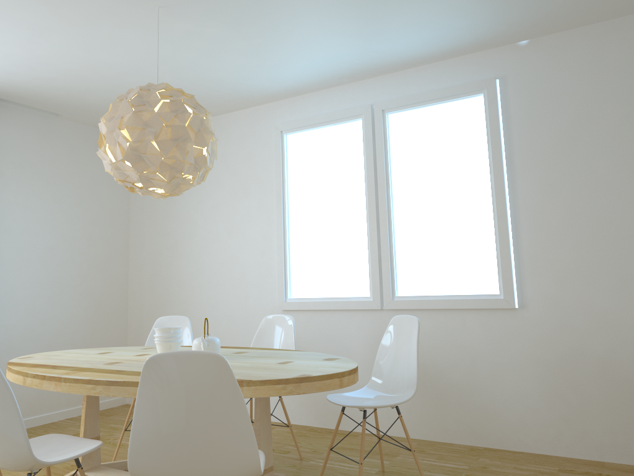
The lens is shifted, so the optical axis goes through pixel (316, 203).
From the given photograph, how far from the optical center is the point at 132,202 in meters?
5.66

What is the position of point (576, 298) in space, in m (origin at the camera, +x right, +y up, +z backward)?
(1.62, -0.59, -3.43)

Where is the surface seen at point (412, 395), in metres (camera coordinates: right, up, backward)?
(0.50, -1.01, -2.88)

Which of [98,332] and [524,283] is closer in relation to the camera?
[524,283]

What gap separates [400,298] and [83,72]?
287 cm

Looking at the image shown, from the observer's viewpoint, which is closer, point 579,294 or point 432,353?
point 579,294

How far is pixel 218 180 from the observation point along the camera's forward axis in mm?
5086

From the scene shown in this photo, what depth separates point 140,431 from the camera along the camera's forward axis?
1.74 metres

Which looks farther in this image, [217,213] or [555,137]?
[217,213]

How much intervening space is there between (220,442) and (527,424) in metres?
2.50

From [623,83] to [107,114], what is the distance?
307 centimetres

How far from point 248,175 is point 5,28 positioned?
7.15ft

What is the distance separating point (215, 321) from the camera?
4917mm

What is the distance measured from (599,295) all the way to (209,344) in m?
2.35

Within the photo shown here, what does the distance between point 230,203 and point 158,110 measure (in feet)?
7.37

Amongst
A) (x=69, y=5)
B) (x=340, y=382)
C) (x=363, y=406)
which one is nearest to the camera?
(x=340, y=382)

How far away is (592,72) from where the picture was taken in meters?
3.52

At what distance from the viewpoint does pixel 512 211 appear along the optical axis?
12.1 ft

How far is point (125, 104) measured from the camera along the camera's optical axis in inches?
110

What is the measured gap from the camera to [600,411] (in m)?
3.29

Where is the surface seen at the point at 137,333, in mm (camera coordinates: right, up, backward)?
(-1770, -1280, -5412)

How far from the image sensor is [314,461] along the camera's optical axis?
11.3 ft

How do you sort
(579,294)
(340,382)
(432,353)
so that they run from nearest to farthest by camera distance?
(340,382) → (579,294) → (432,353)
